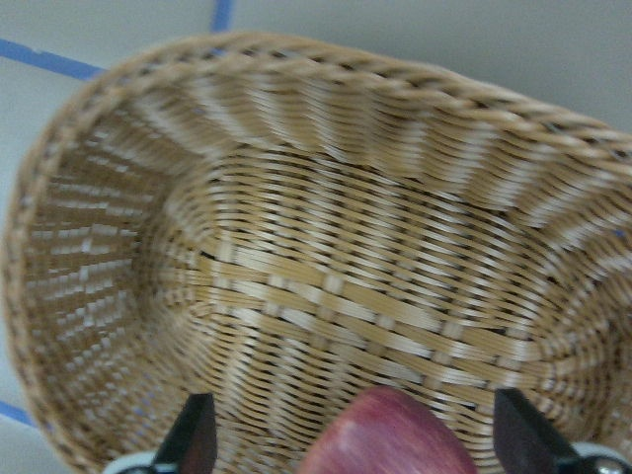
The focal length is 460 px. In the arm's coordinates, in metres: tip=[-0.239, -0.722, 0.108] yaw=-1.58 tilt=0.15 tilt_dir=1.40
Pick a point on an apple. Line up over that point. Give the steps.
Apple: pixel (386, 438)
Going straight down, the gripper lands at: (364, 328)
Gap right in the picture ≈ 0.012 m
Gap up in the picture ≈ -0.036 m
Picture right, in the arm's axes = (cos(yaw), sin(yaw)) = (cos(-1.58), sin(-1.58)) = (-0.009, -1.000)
Picture up, in the arm's axes = (-sin(yaw), cos(yaw)) = (1.000, -0.009)
Move = gap right × picture right + gap up × picture up = 0.012 × (-0.009, -1.000) + (-0.036) × (1.000, -0.009) = (-0.036, -0.012) m
New position = tip + move = (-0.239, -0.722) + (-0.036, -0.012) = (-0.275, -0.734) m
Distance to move = √((-0.036)² + (-0.012)²) = 0.038 m
Lined up before moving (within 0.02 m)? 0.038 ≥ 0.02, so no
